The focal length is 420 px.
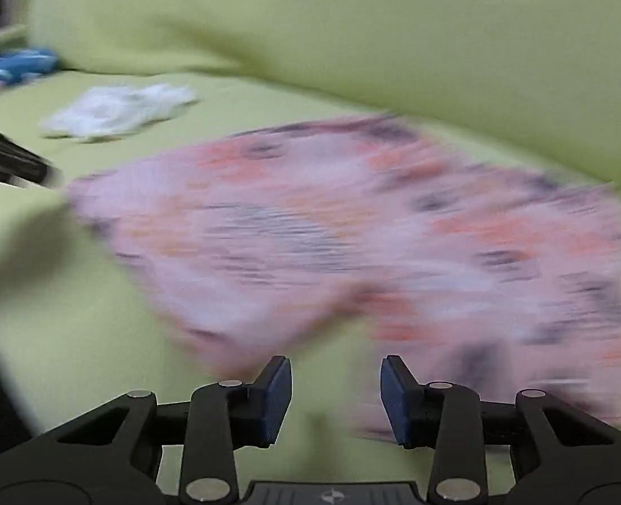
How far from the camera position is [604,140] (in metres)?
0.453

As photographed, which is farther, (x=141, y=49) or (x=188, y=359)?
(x=141, y=49)

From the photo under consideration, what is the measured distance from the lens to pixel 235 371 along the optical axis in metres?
0.200

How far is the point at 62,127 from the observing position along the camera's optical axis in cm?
47.3

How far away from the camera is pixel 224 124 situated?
481 millimetres

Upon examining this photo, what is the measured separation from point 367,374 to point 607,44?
19.57 inches

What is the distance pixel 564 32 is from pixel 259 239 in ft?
1.491

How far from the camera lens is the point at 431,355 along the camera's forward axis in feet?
0.689

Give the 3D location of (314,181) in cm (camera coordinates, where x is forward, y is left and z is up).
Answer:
(35.1, -0.3, 5.9)

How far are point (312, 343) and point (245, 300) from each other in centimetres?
4.6

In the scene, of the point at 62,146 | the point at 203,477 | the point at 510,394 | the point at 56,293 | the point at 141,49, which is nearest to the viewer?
the point at 203,477

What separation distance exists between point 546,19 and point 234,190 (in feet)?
1.422

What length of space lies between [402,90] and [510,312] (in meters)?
0.441

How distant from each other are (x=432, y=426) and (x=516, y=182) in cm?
36.2

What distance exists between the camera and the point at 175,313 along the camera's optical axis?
22.8cm

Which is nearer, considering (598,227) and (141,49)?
(598,227)

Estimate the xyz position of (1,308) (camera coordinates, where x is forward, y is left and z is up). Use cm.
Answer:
(22.3, 20.2, -3.3)

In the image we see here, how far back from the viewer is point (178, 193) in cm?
33.0

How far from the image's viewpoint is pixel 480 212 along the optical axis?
32.9 cm

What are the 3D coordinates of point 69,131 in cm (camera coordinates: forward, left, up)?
(46.6, 30.9, 15.7)

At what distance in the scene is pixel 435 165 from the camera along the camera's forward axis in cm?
39.8

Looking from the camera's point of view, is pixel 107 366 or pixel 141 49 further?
pixel 141 49

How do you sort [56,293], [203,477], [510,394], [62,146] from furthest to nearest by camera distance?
[62,146]
[56,293]
[510,394]
[203,477]
